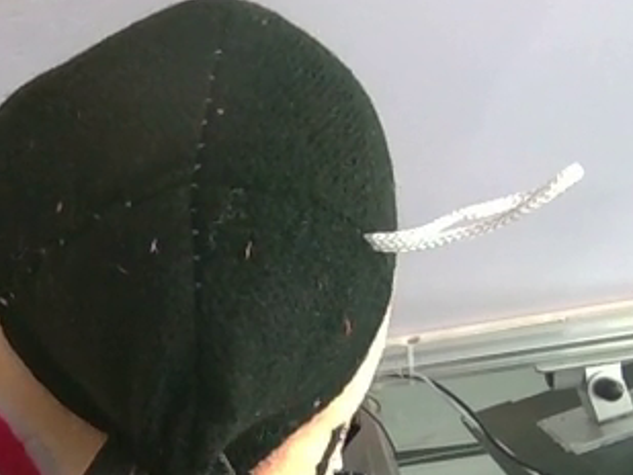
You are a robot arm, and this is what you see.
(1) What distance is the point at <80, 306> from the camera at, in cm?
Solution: About 11.3 cm.
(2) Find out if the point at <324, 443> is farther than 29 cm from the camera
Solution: No.
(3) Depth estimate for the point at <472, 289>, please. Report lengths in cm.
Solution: About 83.2 cm.
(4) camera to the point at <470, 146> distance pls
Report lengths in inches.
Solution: About 28.4 in.
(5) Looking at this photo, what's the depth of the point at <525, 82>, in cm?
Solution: About 69.0 cm.
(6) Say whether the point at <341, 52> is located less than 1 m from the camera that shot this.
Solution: Yes.
